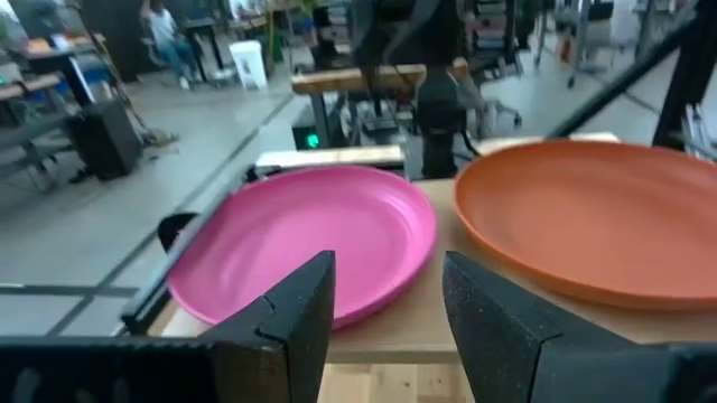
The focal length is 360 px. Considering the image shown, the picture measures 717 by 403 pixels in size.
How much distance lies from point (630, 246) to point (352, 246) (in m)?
0.19

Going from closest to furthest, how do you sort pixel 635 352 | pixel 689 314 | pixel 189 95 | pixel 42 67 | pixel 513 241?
pixel 635 352, pixel 689 314, pixel 513 241, pixel 42 67, pixel 189 95

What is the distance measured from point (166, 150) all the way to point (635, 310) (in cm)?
375.4

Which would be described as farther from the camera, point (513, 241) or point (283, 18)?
point (283, 18)

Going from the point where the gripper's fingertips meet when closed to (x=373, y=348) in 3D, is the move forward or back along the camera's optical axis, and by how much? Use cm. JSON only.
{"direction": "forward", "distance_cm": 9.5}

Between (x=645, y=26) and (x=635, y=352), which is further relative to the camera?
(x=645, y=26)

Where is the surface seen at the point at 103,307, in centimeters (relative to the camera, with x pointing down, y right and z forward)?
(47.6, -118.9, 165.9)

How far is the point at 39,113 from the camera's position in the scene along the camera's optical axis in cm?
305.5

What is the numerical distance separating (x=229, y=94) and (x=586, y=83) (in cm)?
417.1

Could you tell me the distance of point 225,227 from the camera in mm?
296

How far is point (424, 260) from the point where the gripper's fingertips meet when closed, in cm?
12.5

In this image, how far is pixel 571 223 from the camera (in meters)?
0.27

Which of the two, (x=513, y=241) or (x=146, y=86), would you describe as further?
(x=146, y=86)

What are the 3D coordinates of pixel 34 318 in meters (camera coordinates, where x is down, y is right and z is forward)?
(0.526, -1.504, 1.653)

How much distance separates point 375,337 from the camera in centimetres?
21.0

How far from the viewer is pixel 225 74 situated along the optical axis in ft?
16.77

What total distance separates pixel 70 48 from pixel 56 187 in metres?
1.33

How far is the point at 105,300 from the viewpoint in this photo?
1.70 meters

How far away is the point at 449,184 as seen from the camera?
35.1 cm

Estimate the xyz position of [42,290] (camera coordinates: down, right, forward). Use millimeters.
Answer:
(438, -1621, 1824)

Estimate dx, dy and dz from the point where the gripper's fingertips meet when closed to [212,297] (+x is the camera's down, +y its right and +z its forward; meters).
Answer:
(0.041, -0.106, 0.123)

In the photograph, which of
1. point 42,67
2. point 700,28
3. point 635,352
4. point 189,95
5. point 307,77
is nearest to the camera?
point 635,352

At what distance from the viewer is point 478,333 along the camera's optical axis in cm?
8.1

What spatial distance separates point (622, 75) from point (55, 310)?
2258 millimetres

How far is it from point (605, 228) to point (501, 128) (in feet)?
8.63

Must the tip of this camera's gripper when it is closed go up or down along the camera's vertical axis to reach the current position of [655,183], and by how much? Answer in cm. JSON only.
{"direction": "up", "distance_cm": 3.6}

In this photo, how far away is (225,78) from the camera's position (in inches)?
202.93
